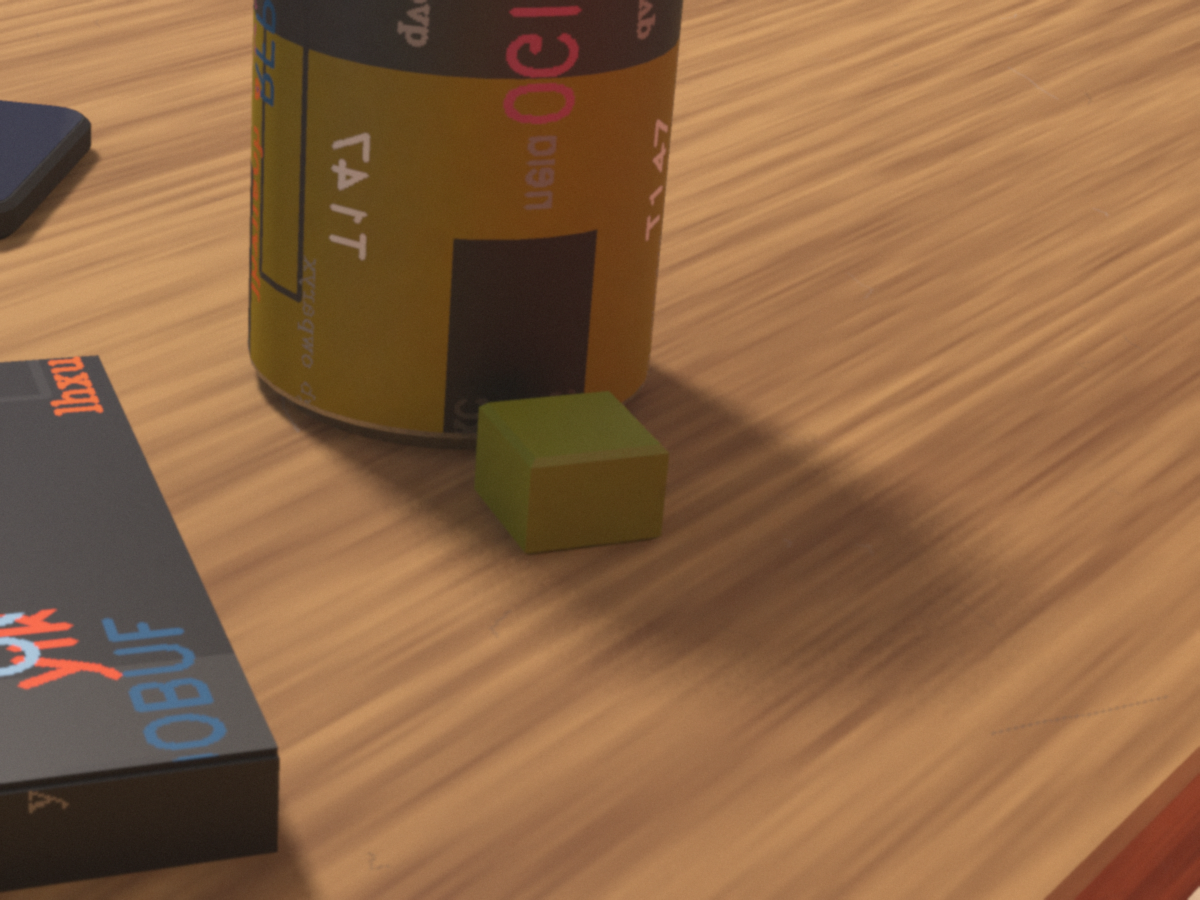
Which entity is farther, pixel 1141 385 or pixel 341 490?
pixel 1141 385

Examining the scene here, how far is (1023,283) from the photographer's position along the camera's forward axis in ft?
1.706

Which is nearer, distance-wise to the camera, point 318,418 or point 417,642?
point 417,642

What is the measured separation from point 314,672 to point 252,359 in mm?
102

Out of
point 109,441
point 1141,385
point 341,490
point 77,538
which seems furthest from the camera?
point 1141,385

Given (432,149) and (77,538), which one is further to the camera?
(432,149)

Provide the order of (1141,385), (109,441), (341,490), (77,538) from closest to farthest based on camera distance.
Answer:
1. (77,538)
2. (109,441)
3. (341,490)
4. (1141,385)

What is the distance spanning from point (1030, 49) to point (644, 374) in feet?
0.961

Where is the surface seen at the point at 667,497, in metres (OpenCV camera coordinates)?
(0.011, 0.008, 0.413)

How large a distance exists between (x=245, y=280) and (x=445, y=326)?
0.091 meters

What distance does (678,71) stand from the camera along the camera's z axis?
2.118 feet

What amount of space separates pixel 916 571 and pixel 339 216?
11.2cm

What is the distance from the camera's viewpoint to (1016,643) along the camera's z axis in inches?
14.79

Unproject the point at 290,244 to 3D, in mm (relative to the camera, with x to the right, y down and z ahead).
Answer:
(-53, -35, 415)

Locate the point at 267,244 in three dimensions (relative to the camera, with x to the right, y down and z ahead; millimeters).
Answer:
(-58, -36, 422)

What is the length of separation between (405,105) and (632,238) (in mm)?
49

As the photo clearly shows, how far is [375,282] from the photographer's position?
1.337 feet

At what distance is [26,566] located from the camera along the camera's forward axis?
1.123 feet

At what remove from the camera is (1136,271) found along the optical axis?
0.532 m

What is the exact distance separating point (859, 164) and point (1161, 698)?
247mm

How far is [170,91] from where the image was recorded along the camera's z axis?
1.955 feet

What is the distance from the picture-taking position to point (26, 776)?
0.295 metres

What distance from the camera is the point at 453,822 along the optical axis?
12.59 inches
